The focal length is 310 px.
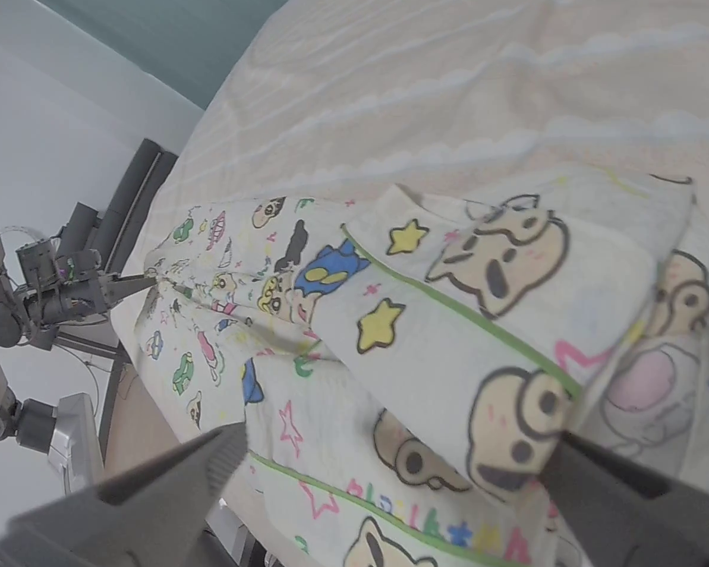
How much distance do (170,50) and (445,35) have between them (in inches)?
92.00

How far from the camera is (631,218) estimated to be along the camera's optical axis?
0.250 feet

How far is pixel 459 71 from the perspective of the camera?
19.3 cm

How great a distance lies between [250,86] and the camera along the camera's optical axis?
0.621 meters

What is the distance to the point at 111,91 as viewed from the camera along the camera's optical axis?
164.7 centimetres

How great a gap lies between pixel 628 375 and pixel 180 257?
0.475 metres

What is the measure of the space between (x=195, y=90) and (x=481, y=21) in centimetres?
254.0

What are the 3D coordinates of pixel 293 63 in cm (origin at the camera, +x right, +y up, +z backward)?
(-11.4, 39.1, -47.2)

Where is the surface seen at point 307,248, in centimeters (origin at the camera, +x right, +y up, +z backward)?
(-3.4, 2.5, -22.1)

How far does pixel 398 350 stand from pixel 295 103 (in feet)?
1.288

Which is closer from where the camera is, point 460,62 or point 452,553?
point 452,553

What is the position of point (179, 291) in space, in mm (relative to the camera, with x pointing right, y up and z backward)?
(-217, -11, -352)

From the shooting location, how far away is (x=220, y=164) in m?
0.504

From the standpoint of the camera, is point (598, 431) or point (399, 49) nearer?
point (598, 431)

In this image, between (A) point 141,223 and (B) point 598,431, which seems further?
(A) point 141,223

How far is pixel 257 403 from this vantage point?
155 millimetres

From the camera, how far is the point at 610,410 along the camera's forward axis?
8.8 centimetres

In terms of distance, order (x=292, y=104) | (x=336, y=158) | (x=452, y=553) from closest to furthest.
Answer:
(x=452, y=553) < (x=336, y=158) < (x=292, y=104)

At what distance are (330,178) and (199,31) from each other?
82.48 inches

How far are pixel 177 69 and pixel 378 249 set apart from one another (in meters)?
2.557

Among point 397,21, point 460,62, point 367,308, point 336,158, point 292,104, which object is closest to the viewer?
point 367,308

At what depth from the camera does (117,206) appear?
5.966 ft

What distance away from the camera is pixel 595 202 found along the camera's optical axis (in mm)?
87
